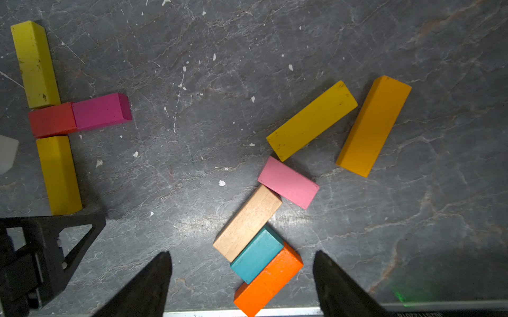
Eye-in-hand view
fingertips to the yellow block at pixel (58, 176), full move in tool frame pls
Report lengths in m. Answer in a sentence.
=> It's 0.229 m to the left, 0.027 m down and 0.120 m forward.
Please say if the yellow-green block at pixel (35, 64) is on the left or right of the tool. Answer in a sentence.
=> To grasp the yellow-green block at pixel (35, 64), the jaws have to slide left.
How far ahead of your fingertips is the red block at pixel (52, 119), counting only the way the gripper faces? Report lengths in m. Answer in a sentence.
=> Looking down the gripper's axis, the fingertips are behind the red block at pixel (52, 119) by 0.142 m.
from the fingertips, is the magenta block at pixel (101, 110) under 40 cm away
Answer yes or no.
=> yes
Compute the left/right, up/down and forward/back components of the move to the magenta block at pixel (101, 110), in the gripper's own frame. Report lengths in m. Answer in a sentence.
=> Shift 0.166 m to the left, 0.043 m up and 0.140 m forward.
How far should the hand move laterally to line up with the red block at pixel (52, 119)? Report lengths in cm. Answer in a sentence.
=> Laterally, the red block at pixel (52, 119) lies away from the gripper tips by 23.0 cm to the left.
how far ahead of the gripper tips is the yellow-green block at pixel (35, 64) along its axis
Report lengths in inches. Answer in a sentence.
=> Depth-wise, along the approach, the yellow-green block at pixel (35, 64) lies in front of the fingers by 6.5 in.
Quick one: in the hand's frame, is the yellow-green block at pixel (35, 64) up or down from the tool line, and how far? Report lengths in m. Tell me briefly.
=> The gripper should go 0.088 m up.
